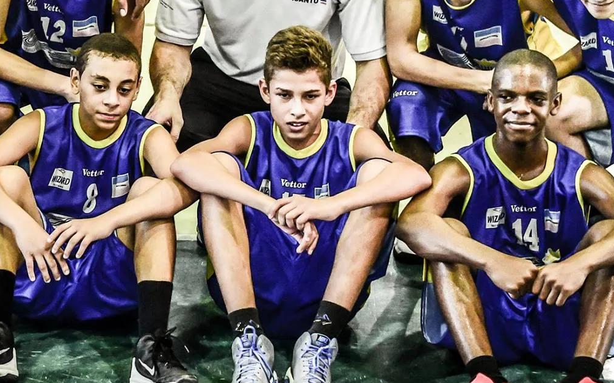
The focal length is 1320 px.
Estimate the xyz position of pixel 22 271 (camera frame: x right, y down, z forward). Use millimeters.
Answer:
(-925, 260, 4262)

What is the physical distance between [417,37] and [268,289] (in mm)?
1234

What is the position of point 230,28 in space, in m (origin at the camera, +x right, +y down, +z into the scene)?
(-0.29, -0.62, 5.03)

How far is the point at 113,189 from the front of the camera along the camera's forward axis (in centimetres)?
432

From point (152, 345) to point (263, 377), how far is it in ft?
1.19

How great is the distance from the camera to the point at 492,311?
13.8ft

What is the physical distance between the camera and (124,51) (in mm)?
4266

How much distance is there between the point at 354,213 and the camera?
419cm

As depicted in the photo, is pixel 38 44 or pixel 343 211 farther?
pixel 38 44

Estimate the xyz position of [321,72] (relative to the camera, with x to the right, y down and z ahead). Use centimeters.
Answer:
(5, -38, 422)

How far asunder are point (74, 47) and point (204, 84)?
1.81 ft

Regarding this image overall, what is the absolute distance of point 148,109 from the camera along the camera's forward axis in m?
4.84

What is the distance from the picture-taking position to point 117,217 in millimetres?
4124

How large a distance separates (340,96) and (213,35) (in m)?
0.55

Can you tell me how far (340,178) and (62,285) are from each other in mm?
968

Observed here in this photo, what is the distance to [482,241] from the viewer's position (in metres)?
4.27

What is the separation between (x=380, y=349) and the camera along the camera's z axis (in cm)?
438

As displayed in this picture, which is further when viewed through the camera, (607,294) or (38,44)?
(38,44)

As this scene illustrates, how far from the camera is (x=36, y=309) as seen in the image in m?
4.30

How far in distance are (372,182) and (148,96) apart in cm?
200
